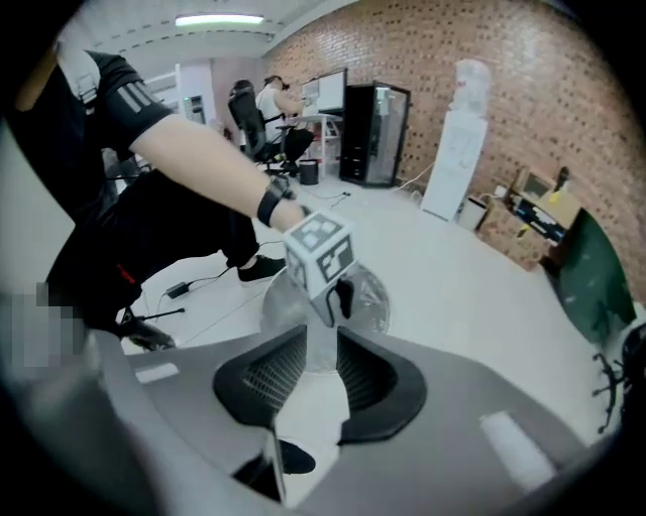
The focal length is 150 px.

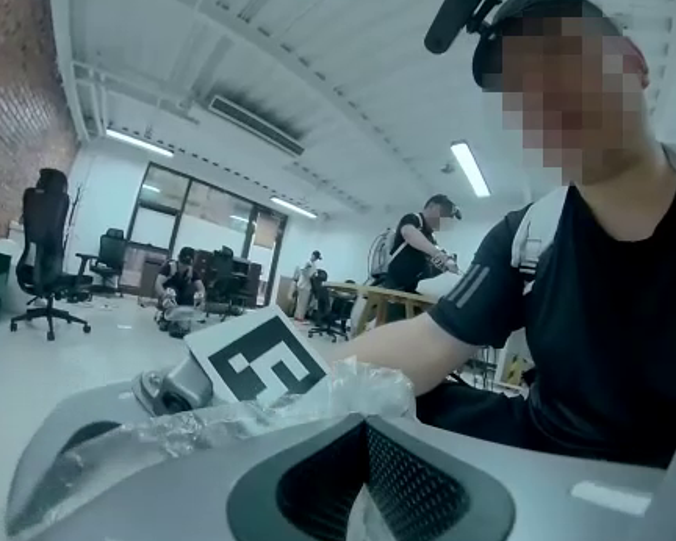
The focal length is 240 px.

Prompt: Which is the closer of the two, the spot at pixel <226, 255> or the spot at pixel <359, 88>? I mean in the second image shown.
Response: The spot at pixel <359, 88> is in front.

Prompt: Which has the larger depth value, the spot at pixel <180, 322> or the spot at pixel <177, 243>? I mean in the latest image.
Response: My answer is the spot at pixel <177, 243>.

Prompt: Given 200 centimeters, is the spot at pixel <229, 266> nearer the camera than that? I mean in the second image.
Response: No

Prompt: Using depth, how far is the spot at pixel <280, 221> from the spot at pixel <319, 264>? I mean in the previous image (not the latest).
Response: My estimate is 10.5 centimeters.

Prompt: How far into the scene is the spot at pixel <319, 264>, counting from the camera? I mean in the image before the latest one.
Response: I'd say 16.6 centimeters.

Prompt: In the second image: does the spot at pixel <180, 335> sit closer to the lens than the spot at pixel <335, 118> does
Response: Yes

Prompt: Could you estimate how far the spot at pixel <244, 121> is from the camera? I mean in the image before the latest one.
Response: Somewhere near 109.2 centimeters.

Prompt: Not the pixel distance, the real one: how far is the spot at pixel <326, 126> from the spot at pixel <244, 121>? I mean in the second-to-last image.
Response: Straight line: 94.1 centimeters.

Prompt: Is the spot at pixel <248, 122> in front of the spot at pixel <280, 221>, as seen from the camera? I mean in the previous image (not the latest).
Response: No

